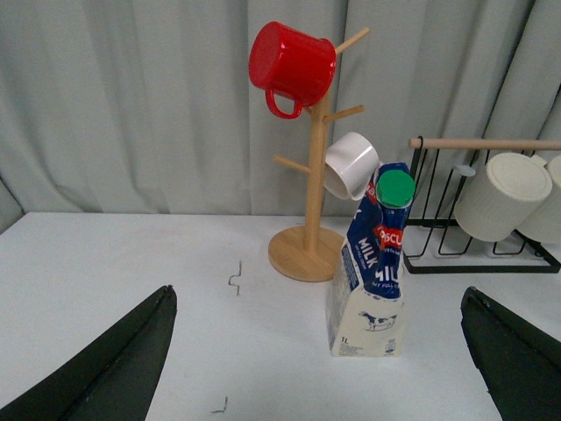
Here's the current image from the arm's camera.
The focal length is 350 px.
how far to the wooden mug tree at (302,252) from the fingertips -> 16.4 in.
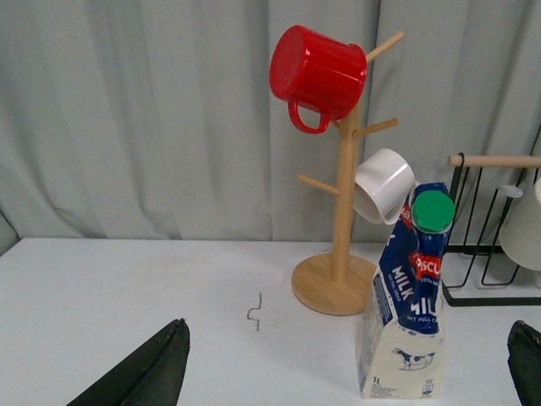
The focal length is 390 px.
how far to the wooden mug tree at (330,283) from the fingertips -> 16.3 in.
